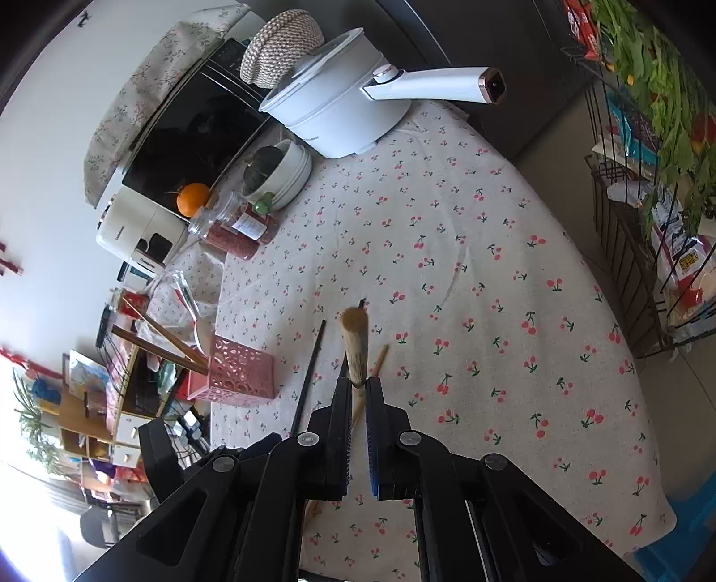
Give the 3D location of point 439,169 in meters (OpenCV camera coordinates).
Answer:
(0.100, -0.183, 0.304)

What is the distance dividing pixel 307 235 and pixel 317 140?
0.17m

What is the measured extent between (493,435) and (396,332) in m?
0.13

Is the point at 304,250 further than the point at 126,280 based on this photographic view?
No

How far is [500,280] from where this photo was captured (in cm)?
21.5

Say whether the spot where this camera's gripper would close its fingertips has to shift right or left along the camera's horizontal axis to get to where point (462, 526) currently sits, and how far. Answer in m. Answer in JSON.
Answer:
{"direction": "right", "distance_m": 0.021}

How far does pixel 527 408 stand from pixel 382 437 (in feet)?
0.48

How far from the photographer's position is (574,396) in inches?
5.69

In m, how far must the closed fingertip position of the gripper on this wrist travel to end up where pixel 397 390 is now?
0.12

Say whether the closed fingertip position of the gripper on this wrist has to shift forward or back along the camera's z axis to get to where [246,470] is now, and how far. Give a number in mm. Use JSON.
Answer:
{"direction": "back", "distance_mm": 64}

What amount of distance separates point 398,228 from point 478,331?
161mm

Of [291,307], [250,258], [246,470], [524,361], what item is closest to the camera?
[246,470]

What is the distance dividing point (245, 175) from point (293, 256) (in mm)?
233

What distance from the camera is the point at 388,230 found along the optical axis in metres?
0.32

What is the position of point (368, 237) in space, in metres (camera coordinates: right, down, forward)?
(0.011, -0.099, 0.342)

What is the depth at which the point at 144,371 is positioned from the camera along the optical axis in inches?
36.89

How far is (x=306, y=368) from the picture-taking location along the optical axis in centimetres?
32.7

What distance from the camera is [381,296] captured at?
0.30 m

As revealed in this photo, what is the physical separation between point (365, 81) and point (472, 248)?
30.0 centimetres

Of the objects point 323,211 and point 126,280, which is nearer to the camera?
point 323,211

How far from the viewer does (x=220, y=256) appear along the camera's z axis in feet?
2.31

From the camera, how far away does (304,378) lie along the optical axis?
32.4 cm

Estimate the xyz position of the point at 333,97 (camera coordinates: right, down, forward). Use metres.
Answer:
(-0.039, -0.317, 0.309)

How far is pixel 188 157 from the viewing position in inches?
19.44

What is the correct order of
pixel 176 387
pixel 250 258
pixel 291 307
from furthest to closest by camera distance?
pixel 176 387, pixel 250 258, pixel 291 307

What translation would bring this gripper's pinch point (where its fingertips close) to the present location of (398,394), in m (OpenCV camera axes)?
(0.033, 0.036, 0.113)

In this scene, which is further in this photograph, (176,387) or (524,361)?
(176,387)
